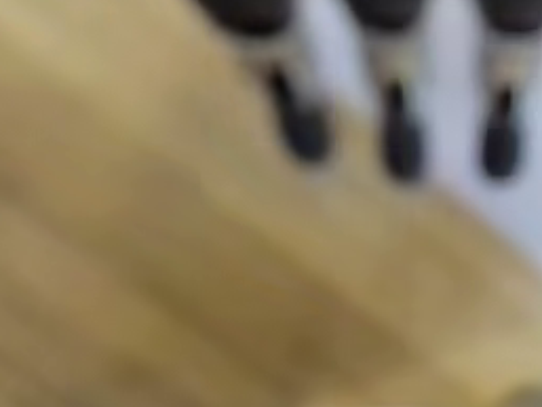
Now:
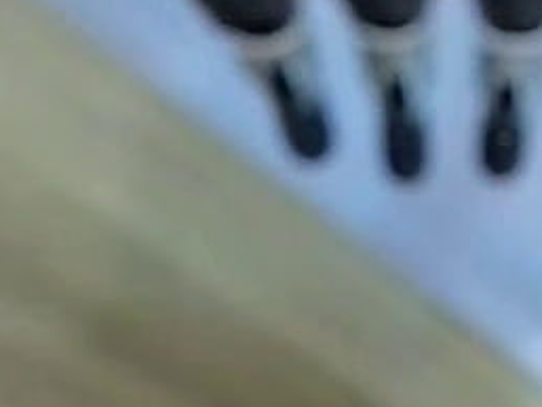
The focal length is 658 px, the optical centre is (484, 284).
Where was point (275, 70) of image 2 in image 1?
on the gripper
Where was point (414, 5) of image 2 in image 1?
on the gripper
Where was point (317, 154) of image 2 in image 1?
on the gripper
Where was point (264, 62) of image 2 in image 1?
on the gripper
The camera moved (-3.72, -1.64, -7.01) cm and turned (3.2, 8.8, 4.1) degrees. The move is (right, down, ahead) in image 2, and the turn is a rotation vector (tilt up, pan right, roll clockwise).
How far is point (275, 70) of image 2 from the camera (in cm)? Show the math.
Match in image 1: it moves with the camera, so can't triangulate
Estimated depth ≈ 13.6 cm
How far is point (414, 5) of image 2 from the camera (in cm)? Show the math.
Match in image 1: it moves with the camera, so can't triangulate
Estimated depth ≈ 11.1 cm
